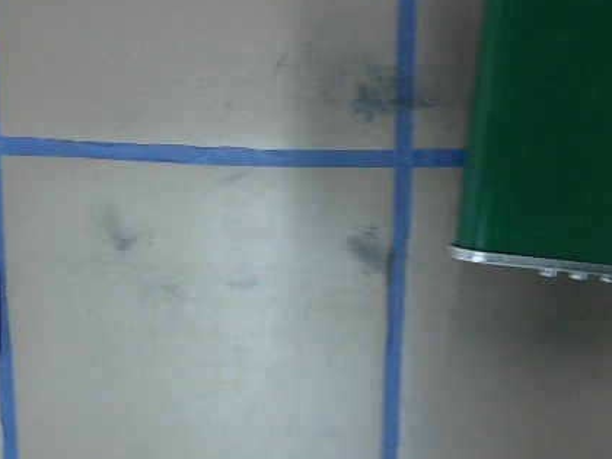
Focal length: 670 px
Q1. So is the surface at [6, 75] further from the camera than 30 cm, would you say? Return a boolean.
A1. true

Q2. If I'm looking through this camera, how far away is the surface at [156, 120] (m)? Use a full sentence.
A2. The camera is separated from the surface at [156, 120] by 0.386 m.

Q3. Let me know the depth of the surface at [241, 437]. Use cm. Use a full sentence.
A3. The distance between the lens and the surface at [241, 437] is 41.4 cm.

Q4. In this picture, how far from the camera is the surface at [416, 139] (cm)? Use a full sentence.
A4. The distance from the camera to the surface at [416, 139] is 38.1 cm.

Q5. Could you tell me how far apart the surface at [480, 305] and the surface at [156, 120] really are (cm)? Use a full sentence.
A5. The direct distance between the surface at [480, 305] and the surface at [156, 120] works out to 21.5 cm.

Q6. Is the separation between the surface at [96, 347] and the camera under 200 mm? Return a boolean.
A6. false

